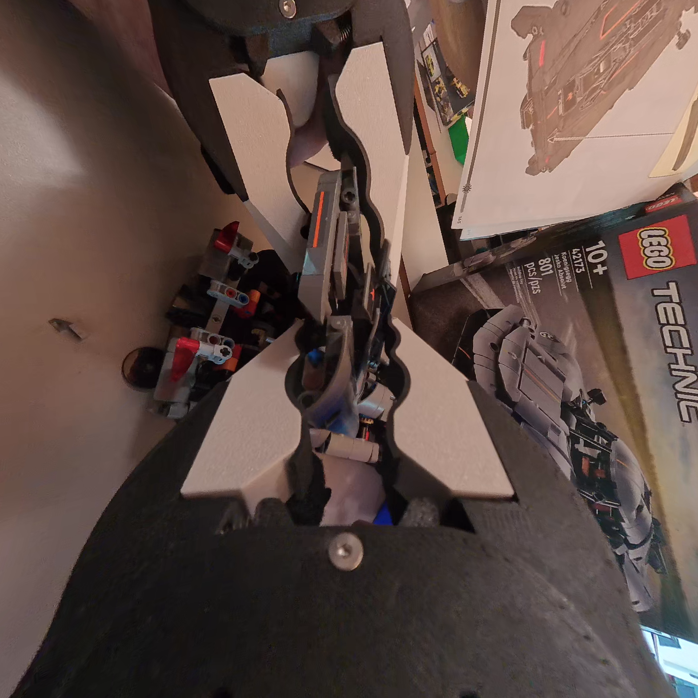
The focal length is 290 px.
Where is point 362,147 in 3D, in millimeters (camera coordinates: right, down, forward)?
(6, -86, 125)

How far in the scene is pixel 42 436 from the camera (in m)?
0.136

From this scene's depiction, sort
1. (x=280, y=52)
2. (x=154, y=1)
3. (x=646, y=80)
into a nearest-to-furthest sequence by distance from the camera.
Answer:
(x=154, y=1)
(x=280, y=52)
(x=646, y=80)

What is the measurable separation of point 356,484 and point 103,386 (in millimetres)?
209

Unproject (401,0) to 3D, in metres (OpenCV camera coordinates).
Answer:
(0.020, -0.135, 0.113)

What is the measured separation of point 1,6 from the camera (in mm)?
149

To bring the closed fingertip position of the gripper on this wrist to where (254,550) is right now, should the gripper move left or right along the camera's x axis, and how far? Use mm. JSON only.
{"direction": "left", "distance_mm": 16}

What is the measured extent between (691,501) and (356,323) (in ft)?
1.140

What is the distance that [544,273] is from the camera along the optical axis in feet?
0.965

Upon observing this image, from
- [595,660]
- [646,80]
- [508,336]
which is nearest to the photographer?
[595,660]

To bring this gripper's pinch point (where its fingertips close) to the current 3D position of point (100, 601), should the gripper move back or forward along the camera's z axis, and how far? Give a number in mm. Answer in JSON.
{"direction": "back", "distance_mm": 106}

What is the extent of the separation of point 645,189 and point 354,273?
0.276m

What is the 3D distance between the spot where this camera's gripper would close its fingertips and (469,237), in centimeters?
14.6

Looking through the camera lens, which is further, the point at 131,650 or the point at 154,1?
the point at 154,1

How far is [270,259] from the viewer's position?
0.640ft

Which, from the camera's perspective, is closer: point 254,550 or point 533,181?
point 254,550

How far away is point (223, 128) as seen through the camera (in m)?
0.113

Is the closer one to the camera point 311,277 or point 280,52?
point 311,277

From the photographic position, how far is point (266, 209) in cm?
12.5

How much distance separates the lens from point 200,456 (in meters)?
0.069

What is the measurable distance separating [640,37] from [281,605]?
314mm

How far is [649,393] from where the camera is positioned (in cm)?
25.6

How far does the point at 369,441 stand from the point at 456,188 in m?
1.813

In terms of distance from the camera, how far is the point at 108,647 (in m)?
0.039

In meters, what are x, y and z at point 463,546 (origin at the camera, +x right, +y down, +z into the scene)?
(0.020, 0.034, 0.050)

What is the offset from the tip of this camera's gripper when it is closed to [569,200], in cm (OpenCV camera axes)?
(16.8, -9.9, 7.1)

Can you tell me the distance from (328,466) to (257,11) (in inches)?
10.49
